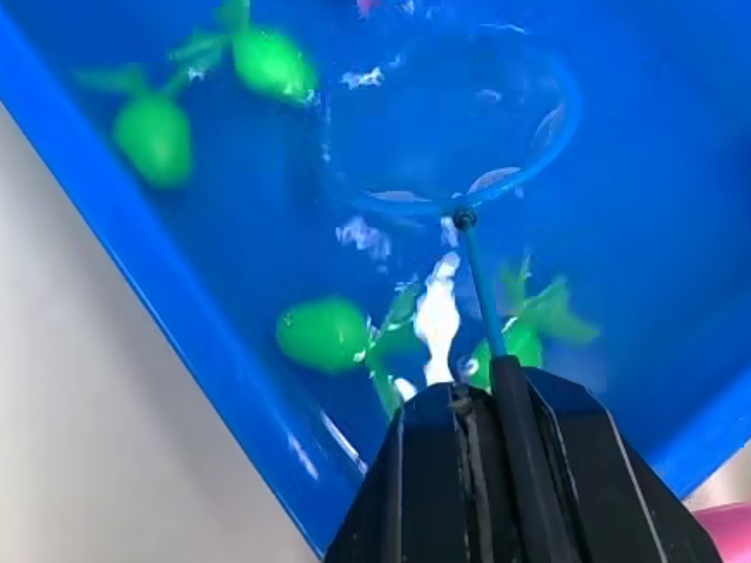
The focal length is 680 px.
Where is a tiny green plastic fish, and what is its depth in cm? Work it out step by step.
Location: (274, 68)
Edges: (217, 19), (316, 94)
Apparent span = √((316 - 217)² + (94 - 19)²) = 124 px
Actual span ≈ 3.2 cm
Depth = focal length × actual span / apparent span = 680 × 3.2 / 124 = 17.5 cm
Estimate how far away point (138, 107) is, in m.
0.175
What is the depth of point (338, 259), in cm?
17.9
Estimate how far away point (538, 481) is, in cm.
6.7
